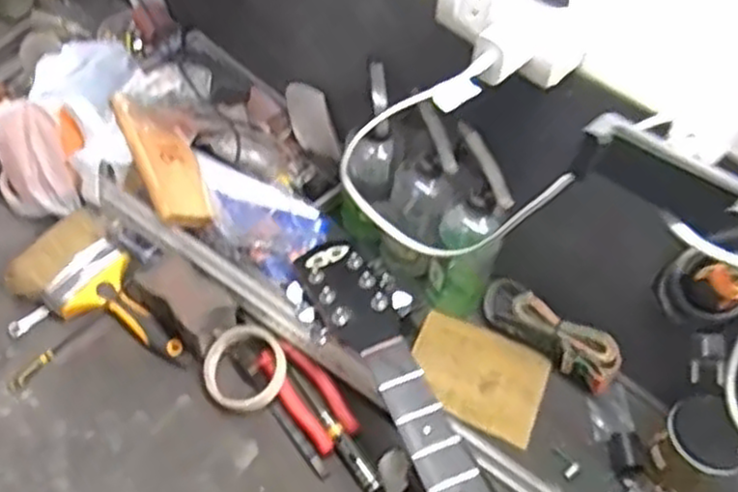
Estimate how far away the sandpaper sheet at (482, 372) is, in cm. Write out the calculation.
Endpoints: (413, 346), (540, 407)
Real size ≈ 15.2 cm
Apparent size = √((540 − 413)² + (407 − 346)²) = 141 px
Focal length ≈ 750 px
Depth = focal length × real size / apparent size = 750 × 15.2 / 141 = 80.9 cm
